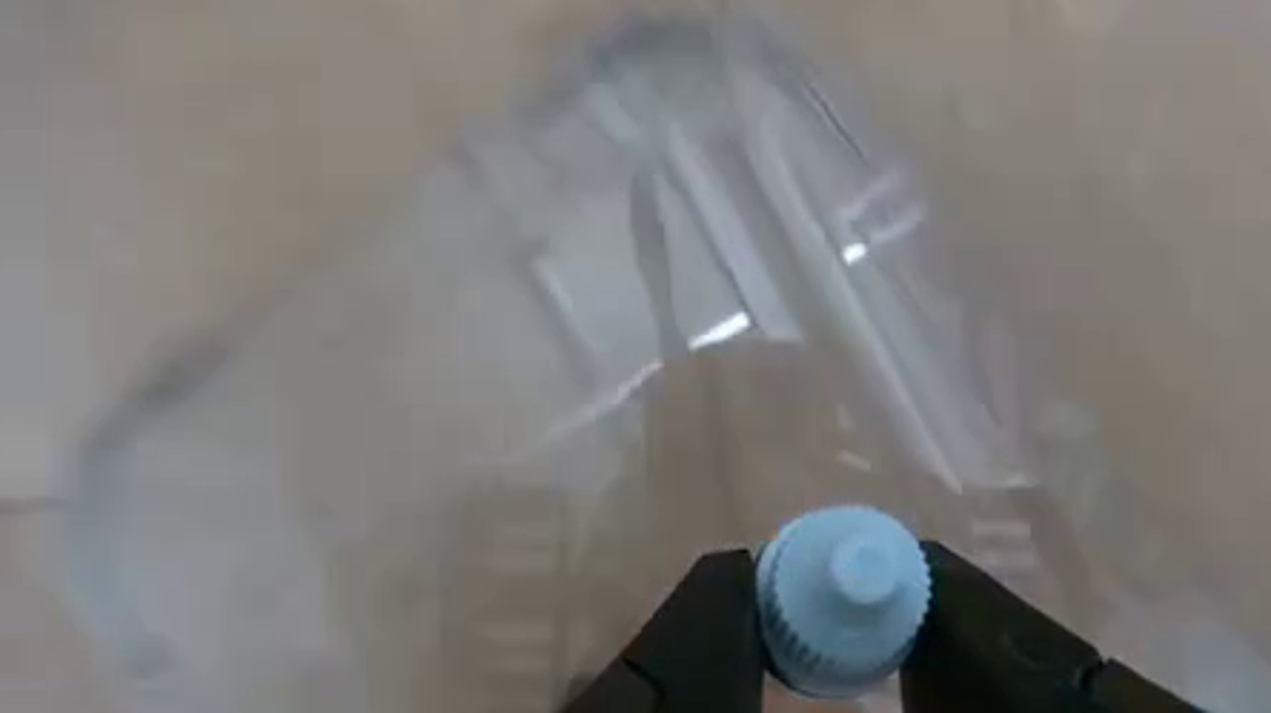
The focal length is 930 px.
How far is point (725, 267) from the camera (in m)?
0.147
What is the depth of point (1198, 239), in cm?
14.7
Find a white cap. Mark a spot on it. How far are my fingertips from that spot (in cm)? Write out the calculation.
Where the fingertips would meet: at (826, 576), depth ≈ 10.9 cm
White cap: at (843, 571), depth ≈ 8.5 cm
Ahead = object depth - fingertip depth = 8.5 - 10.9 = -2.4 cm
Right of the fingertips ≈ -0.1 cm
Down from the fingertips ≈ -0.5 cm
Distance = √(ahead² + right² + down²) = √((-2.4)² + (-0.1)² + (-0.5)²) = 2.5 cm
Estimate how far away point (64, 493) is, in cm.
14.8
